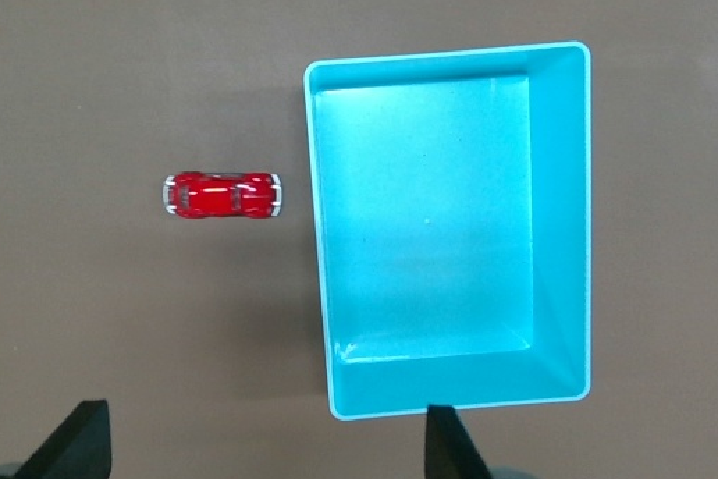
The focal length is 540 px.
**How much more forward travel do the fingers need to be level with the red beetle toy, in inches?**
13.7

**Could you estimate how far the blue box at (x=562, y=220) is from the fingertips of the gripper, in inches?**
16.8

**State whether the red beetle toy appears left or right of the gripper.**
left

**From the gripper's perspective, how far above or below its aim is the red beetle toy, in inches? Count down as positive.**
-1.8

